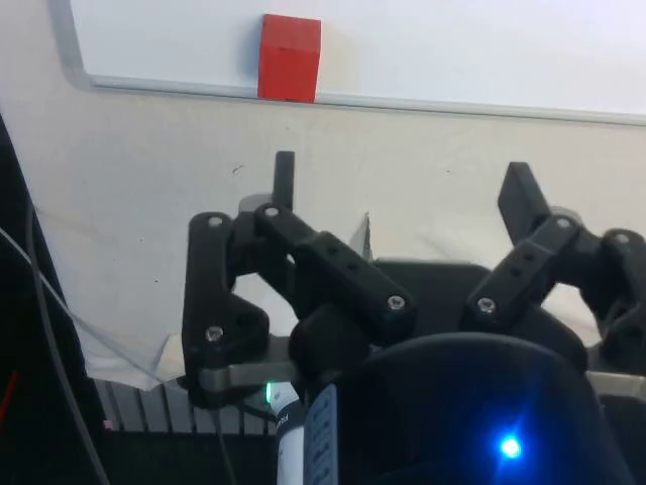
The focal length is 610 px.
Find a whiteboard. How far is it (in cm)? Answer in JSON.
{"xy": [454, 40], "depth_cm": 54.5}
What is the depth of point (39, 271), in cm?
75.6
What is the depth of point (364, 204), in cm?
68.6
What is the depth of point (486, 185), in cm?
66.9
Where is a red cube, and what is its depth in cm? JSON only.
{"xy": [291, 57], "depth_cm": 49.3}
